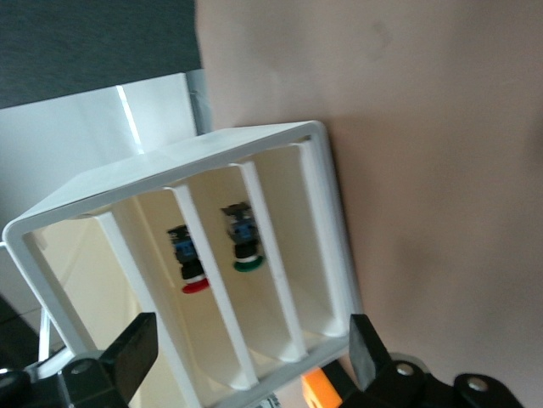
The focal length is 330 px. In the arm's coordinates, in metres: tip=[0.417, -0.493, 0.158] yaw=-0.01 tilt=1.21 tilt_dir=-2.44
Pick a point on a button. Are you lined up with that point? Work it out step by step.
Button: pixel (188, 264)
Spot straight below the gripper: (475, 221)
Offset right in the image ≈ -0.180 m
Offset up in the image ≈ -0.147 m
Image right, in the arm's axes = (cos(yaw), sin(yaw)) = (cos(-0.01), sin(-0.01)) = (1.000, -0.010)
Image up, in the arm's axes = (-sin(yaw), cos(yaw)) = (0.010, 1.000)
Move = offset right * image right + offset up * image up = -0.180 * (1.000, -0.010) + (-0.147) * (0.010, 1.000) = (-0.181, -0.145) m
Target = tip + move = (0.417, -0.493) + (-0.181, -0.145) = (0.236, -0.638) m
Length of the move = sqrt((-0.181)^2 + (-0.145)^2) = 0.232 m
Lined up (within 0.02 m)? 0.232 >= 0.02, so no
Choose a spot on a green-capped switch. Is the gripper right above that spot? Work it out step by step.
Green-capped switch: pixel (243, 246)
Spot straight below the gripper: (475, 221)
Offset right in the image ≈ -0.170 m
Offset up in the image ≈ -0.142 m
Image right, in the arm's axes = (cos(yaw), sin(yaw)) = (cos(-0.01), sin(-0.01)) = (1.000, -0.010)
Image up, in the arm's axes = (-sin(yaw), cos(yaw)) = (0.010, 1.000)
Move = offset right * image right + offset up * image up = -0.170 * (1.000, -0.010) + (-0.142) * (0.010, 1.000) = (-0.171, -0.140) m
Target = tip + move = (0.417, -0.493) + (-0.171, -0.140) = (0.246, -0.633) m
Length of the move = sqrt((-0.171)^2 + (-0.140)^2) = 0.221 m
Lined up (within 0.02 m)? 0.221 >= 0.02, so no
